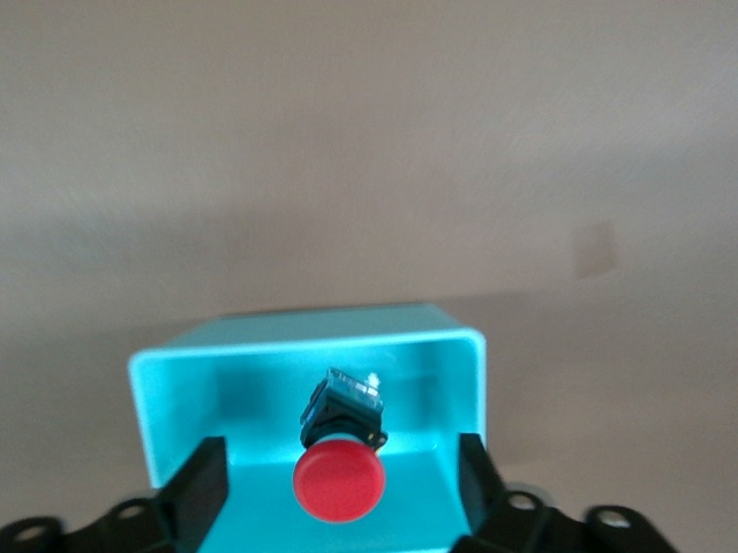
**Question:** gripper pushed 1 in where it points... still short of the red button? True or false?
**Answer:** False.

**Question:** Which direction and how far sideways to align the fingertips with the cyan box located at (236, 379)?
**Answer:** Left 2.6 in.

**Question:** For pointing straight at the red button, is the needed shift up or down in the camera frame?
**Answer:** Down.

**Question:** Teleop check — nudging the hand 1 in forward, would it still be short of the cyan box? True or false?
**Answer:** True.

